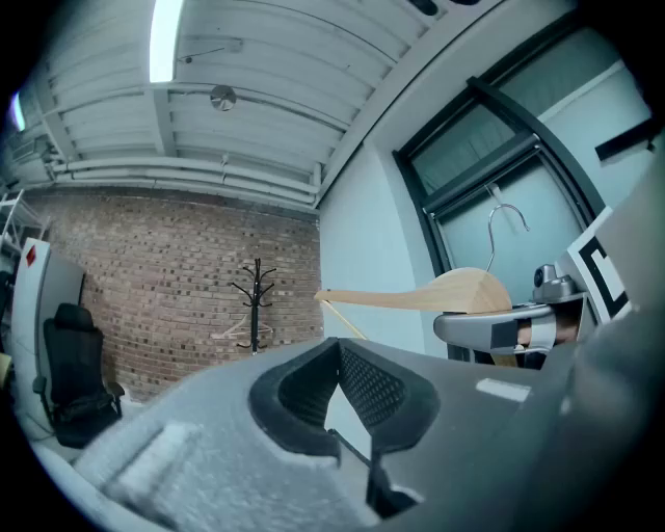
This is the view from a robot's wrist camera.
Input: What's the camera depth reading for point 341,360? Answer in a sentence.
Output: It's 0.096 m away.
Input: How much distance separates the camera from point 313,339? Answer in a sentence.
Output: That's 1.434 m.
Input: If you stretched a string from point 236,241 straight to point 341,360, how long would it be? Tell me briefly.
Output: About 1.625 m.
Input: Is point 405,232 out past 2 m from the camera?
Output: no
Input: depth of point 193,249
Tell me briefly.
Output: About 1.153 m from the camera.
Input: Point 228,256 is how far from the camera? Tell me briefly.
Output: About 1.301 m.
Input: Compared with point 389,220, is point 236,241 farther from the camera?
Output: yes
